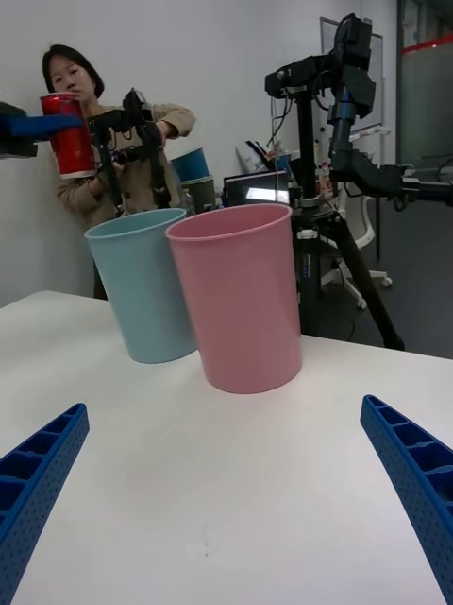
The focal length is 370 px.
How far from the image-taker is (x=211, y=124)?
2312 mm

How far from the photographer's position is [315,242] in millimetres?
854

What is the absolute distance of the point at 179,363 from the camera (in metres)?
0.59

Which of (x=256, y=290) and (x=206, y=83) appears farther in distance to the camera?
(x=206, y=83)

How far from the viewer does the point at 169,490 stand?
0.37 m

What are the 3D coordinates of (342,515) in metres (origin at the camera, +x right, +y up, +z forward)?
(0.103, -0.181, 0.316)

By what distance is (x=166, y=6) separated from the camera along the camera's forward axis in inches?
76.58

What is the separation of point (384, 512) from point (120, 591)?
8.89 inches

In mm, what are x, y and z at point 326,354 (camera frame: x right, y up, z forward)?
(152, -72, 547)

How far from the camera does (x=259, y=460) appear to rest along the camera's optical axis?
0.39 metres

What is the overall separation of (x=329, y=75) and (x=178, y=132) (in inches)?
35.49

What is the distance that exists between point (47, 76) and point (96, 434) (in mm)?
1423

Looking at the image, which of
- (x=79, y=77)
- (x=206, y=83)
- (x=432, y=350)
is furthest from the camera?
(x=206, y=83)

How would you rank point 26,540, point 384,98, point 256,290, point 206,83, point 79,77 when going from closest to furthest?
point 26,540 → point 256,290 → point 79,77 → point 206,83 → point 384,98

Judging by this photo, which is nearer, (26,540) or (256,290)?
(26,540)

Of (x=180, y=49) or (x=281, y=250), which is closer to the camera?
(x=281, y=250)

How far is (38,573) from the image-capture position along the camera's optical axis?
31.6cm

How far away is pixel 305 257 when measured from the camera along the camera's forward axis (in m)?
0.86

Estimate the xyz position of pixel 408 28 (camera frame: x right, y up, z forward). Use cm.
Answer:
(226.4, 337.2, 447.7)

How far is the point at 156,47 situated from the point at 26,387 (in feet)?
6.51

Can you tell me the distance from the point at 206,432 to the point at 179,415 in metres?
0.05

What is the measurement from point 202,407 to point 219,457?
3.55 inches

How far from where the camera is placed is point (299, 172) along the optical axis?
83.3 cm
